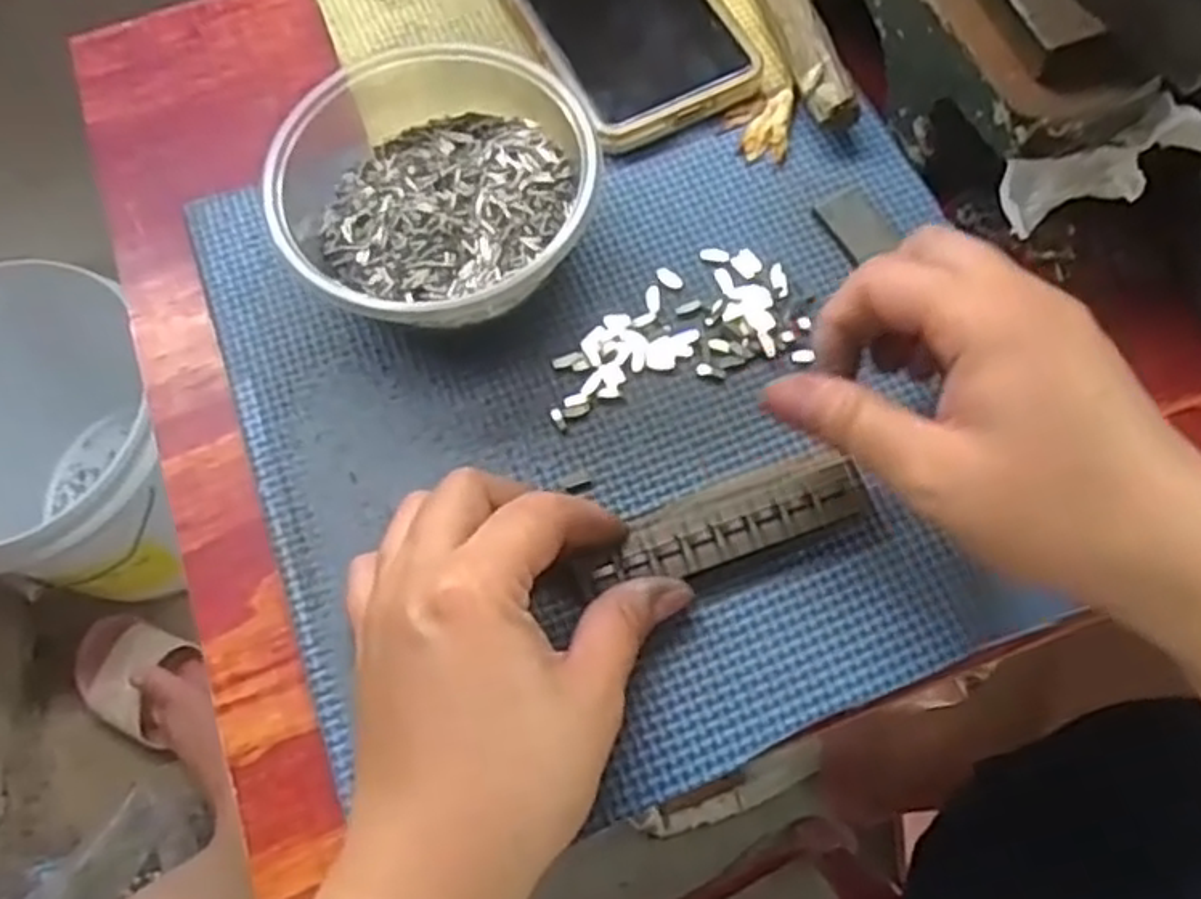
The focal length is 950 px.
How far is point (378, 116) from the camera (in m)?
0.328
